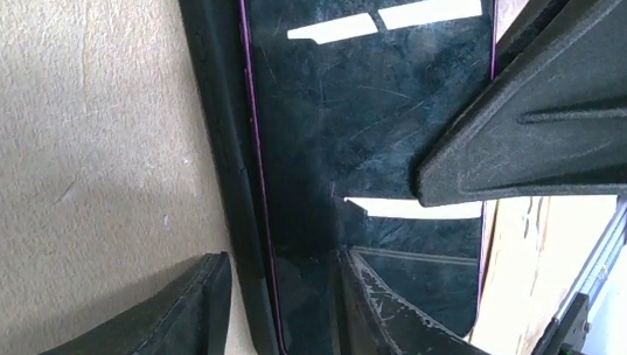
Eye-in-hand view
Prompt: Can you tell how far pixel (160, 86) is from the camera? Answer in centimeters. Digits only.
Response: 12.7

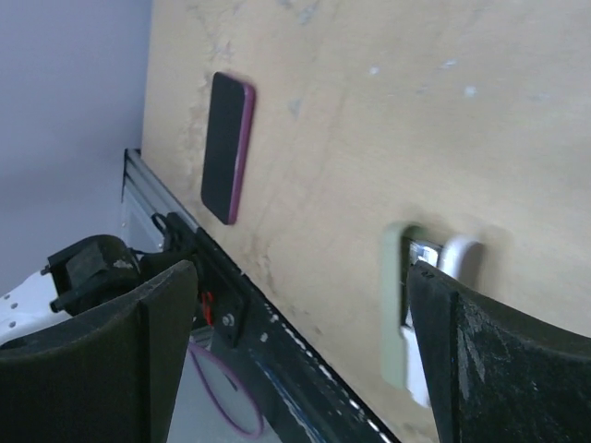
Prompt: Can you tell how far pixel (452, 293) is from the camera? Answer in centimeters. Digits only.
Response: 10.6

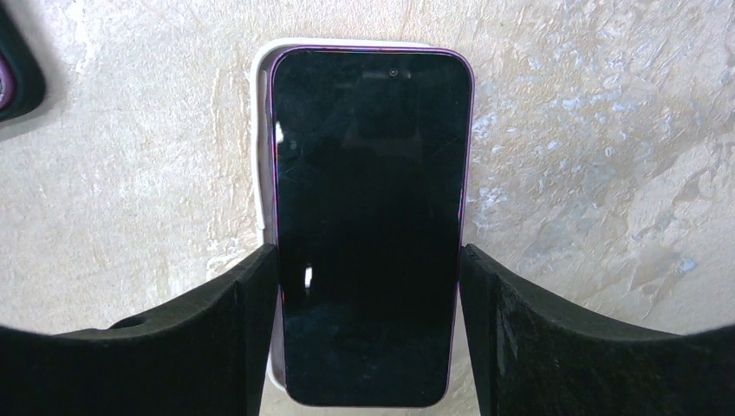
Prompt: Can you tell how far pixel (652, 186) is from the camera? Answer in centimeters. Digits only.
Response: 17.1

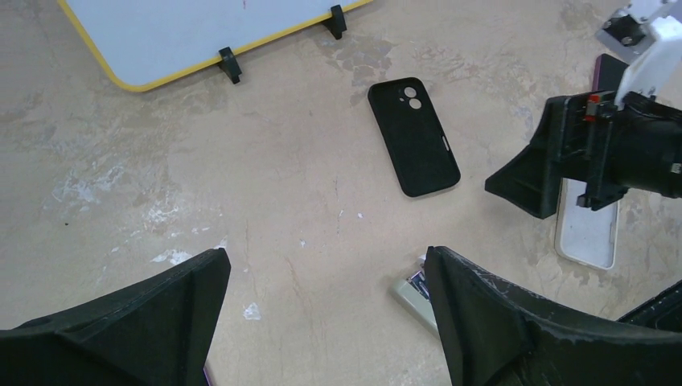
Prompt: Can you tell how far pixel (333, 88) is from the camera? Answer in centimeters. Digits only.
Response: 43.0

